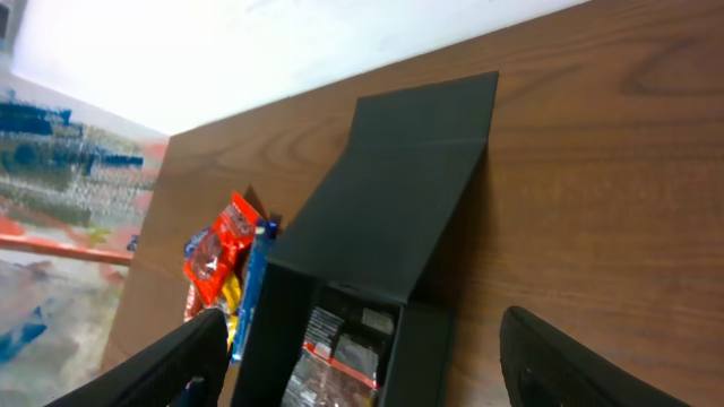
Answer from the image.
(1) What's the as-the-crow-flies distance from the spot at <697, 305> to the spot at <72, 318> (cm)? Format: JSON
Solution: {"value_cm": 138.1}
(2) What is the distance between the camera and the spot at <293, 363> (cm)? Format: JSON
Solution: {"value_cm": 44.0}
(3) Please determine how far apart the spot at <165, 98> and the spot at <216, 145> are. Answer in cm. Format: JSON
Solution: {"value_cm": 23.9}
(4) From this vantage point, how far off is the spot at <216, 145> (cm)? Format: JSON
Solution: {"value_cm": 79.5}
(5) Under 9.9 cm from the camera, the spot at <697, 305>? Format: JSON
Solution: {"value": false}
